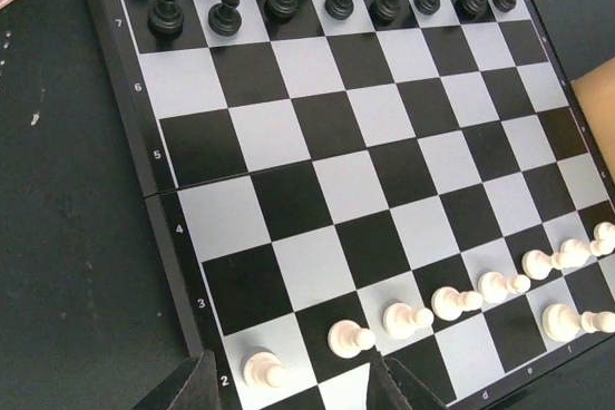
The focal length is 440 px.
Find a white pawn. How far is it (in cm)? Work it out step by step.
Position in the image: (348, 338)
Edge pixels: (342, 321), (358, 354)
Size in pixels = √((358 − 342)² + (354 − 321)²) = 37 px
Actual size ≈ 1.5 cm
Depth = focal length × actual size ÷ size in pixels = 440 × 1.5 ÷ 37 = 17.8 cm
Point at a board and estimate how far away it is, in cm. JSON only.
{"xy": [338, 171], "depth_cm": 20.9}
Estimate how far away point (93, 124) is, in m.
0.192
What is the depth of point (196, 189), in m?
0.185
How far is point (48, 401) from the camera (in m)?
0.163
